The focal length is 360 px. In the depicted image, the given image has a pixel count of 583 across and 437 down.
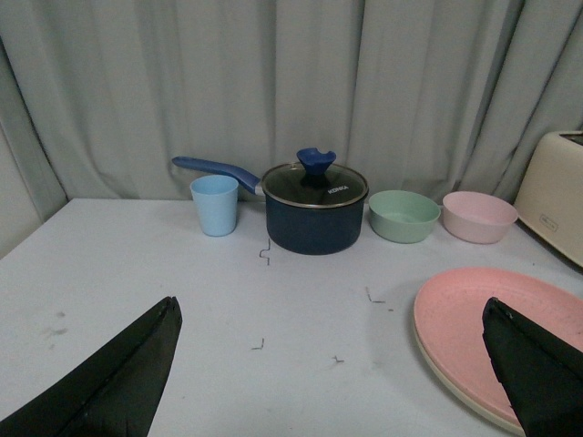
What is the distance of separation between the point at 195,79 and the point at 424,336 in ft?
1.588

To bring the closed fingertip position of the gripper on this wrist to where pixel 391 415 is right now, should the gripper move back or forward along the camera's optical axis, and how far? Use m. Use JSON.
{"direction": "forward", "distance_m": 0.238}

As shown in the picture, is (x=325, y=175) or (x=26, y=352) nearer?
(x=26, y=352)

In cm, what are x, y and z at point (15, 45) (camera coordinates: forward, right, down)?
(53.6, -41.0, -26.4)

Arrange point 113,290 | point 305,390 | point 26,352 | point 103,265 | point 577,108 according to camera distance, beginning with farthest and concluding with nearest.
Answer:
point 577,108
point 103,265
point 113,290
point 26,352
point 305,390

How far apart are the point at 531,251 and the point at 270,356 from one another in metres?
0.469

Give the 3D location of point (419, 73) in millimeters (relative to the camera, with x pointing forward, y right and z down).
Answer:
(553, 196, -231)

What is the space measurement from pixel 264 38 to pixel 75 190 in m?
0.467

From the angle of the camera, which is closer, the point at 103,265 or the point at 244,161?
the point at 103,265

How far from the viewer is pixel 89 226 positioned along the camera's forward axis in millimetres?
632

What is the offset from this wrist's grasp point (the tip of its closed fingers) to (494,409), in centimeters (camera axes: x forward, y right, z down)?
(20.9, 16.6, 13.9)

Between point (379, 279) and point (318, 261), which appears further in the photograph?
point (318, 261)

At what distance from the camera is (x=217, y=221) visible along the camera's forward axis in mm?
590

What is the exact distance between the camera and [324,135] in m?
0.616

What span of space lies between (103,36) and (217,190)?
27.8 centimetres

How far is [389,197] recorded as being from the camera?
67.0cm

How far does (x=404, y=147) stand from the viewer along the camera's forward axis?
2.052 feet

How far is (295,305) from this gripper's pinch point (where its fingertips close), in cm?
37.9

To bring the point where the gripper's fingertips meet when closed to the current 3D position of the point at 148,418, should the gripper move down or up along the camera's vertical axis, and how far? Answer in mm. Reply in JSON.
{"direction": "down", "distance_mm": 24}

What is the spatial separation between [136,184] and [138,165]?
0.049 meters

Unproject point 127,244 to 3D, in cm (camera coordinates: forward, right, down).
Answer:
(58.6, -26.6, 3.3)

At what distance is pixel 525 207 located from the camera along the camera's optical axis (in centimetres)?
63.8

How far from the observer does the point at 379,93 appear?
0.573 m

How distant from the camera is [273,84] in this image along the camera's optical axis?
0.575m

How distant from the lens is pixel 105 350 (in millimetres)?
76

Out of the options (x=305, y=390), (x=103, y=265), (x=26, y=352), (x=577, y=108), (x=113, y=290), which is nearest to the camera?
(x=305, y=390)

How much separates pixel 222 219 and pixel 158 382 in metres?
0.513
